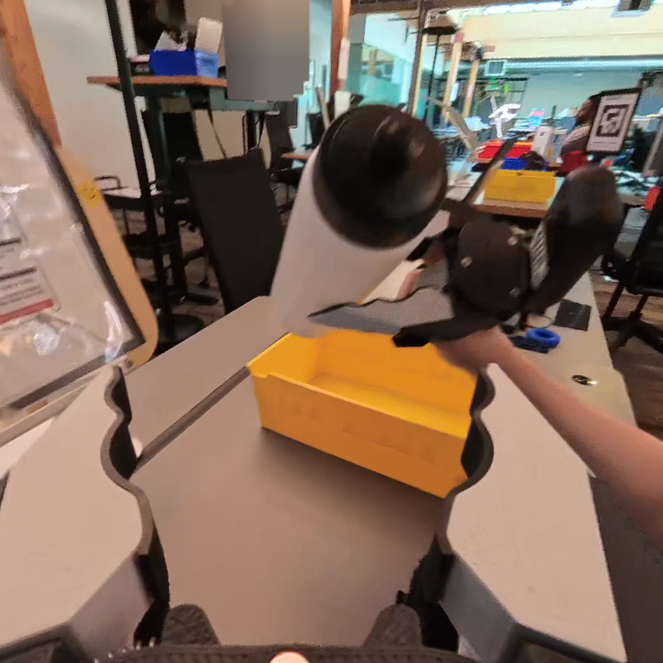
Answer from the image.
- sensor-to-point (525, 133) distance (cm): 488
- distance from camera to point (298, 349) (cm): 63
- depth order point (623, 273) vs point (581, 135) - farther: point (581, 135)
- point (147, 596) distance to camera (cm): 6
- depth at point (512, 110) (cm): 533
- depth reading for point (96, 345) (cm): 41
